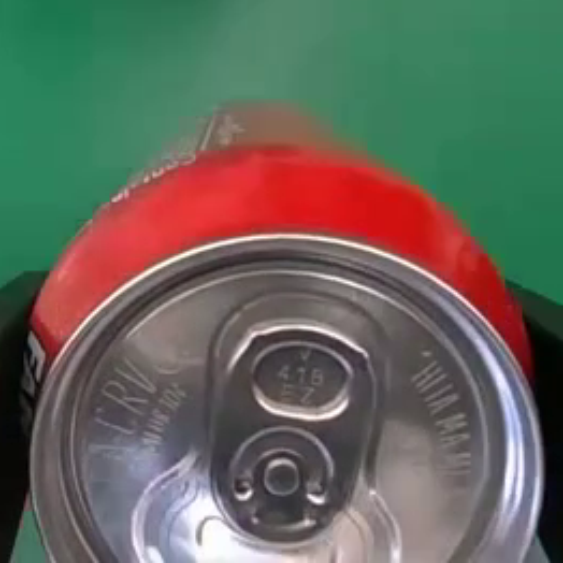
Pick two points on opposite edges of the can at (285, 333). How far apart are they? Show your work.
Real span ≈ 5.6 cm
Edge pixels: (30, 335), (522, 332)
Apparent span = √((522 − 30)² + (335 − 332)²) = 492 px
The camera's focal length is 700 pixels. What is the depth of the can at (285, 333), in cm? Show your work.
Distance from the camera = focal length × real span / apparent span = 700 × 5.6 / 492 = 8.0 cm
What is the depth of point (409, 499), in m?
0.077
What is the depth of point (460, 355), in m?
0.074
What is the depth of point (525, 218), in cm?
29.1
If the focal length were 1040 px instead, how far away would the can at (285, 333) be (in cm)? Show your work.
Distance from the camera = focal length × real span / apparent span = 1040 × 5.6 / 492 = 11.8 cm
